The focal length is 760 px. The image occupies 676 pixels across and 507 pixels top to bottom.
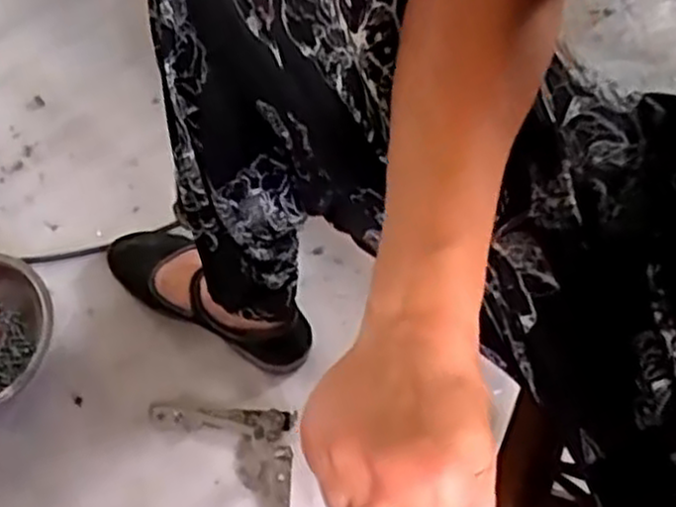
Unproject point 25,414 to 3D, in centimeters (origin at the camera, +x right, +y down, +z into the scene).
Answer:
(-32.6, 16.9, 75.8)

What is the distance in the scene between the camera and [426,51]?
398mm

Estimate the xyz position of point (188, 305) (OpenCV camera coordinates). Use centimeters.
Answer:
(-15.9, 5.5, 79.3)

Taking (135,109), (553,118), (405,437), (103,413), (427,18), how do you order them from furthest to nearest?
(135,109) > (103,413) > (553,118) > (427,18) > (405,437)

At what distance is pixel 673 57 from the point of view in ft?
3.772

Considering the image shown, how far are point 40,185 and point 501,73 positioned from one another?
2.299 feet

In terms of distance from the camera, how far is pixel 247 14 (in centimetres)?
43.8

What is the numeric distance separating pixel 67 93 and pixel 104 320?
362 mm

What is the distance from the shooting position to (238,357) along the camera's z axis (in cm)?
80.9

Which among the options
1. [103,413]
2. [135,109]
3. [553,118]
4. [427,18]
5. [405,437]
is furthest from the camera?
[135,109]

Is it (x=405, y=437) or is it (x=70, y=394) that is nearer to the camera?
(x=405, y=437)

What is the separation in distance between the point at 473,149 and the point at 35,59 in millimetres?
827

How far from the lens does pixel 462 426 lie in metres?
0.354

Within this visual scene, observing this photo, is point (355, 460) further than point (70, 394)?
No

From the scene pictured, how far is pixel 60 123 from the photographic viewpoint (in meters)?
0.991

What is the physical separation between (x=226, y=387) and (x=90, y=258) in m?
0.237

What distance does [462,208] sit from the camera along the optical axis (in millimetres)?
391

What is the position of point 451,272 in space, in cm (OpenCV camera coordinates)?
(5.3, 0.9, 38.3)

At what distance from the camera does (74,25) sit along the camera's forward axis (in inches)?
41.48

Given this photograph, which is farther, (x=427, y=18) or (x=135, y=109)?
(x=135, y=109)

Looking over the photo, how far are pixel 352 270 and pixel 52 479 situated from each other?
15.66 inches

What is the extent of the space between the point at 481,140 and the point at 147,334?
52.4 cm

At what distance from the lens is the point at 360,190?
1.558 ft
